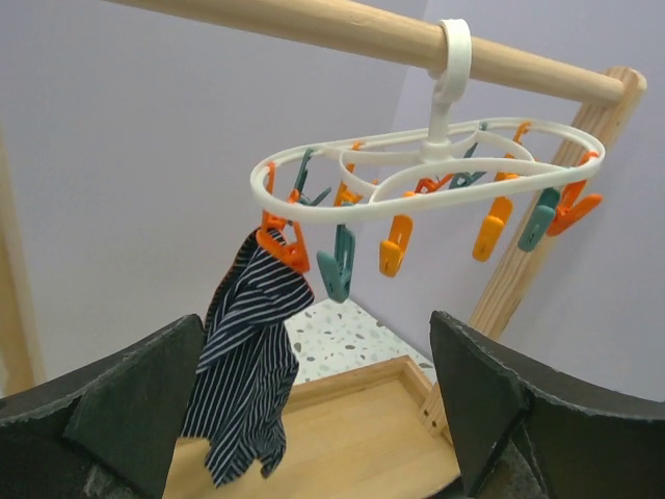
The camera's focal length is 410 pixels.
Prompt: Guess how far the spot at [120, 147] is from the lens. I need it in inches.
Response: 17.8 inches.

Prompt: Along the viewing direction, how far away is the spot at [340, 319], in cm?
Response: 88.6 centimetres.

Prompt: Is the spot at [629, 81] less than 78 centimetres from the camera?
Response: Yep.

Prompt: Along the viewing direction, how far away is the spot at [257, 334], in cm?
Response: 33.3 centimetres.

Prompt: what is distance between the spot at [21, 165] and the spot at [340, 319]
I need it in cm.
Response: 62.9 centimetres.

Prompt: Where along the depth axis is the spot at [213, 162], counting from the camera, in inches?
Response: 21.7 inches.

